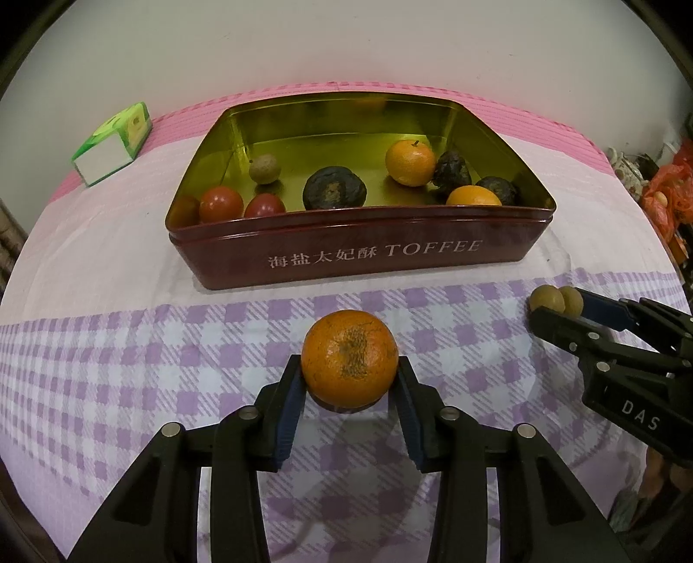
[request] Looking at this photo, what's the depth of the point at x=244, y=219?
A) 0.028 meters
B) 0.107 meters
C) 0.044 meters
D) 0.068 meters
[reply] B) 0.107 meters
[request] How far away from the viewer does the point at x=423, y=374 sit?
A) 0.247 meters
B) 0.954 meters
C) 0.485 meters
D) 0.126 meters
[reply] D) 0.126 meters
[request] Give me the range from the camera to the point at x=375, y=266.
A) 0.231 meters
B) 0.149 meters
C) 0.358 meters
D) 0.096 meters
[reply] B) 0.149 meters
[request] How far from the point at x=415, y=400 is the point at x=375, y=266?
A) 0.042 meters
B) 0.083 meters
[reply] B) 0.083 meters
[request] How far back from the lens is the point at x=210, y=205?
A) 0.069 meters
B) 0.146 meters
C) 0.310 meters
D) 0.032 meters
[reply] B) 0.146 meters
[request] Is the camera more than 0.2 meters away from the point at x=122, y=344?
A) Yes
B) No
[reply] B) No
